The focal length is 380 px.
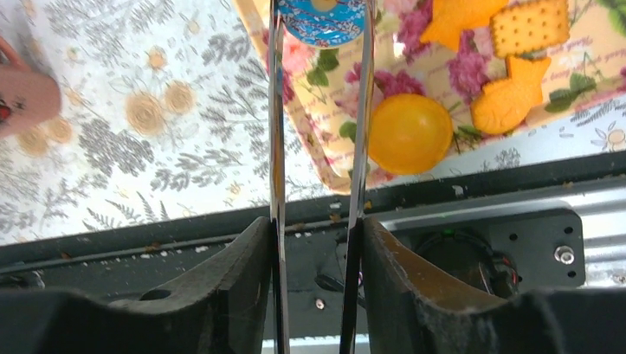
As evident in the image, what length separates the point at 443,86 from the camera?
28.2 cm

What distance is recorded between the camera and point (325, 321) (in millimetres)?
378

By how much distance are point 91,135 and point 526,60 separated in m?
0.393

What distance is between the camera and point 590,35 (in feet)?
0.821

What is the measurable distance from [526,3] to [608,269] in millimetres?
221

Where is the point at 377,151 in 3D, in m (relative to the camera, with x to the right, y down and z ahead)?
(0.049, -0.019, 0.282)

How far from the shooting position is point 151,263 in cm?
41.3

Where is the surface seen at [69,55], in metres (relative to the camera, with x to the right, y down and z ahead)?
(-0.230, -0.115, 0.355)

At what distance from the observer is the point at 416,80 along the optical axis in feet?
0.936

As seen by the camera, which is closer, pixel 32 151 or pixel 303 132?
pixel 303 132

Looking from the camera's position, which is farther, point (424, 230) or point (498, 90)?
point (424, 230)

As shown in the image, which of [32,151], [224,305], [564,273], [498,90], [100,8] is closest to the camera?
[224,305]

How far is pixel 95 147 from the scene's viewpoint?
1.256ft

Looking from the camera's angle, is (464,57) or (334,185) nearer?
(464,57)

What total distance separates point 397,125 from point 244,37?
147 mm

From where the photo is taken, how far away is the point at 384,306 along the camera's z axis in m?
0.066

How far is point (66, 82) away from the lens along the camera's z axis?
36.5cm

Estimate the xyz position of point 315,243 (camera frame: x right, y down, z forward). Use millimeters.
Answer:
(3, 64, 357)

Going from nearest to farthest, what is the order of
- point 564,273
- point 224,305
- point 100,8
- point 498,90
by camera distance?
point 224,305 → point 498,90 → point 564,273 → point 100,8

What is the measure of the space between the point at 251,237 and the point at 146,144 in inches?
11.49

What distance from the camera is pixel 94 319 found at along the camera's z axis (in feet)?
0.111

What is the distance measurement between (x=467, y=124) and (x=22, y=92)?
1.235 ft

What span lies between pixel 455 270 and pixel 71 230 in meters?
0.411
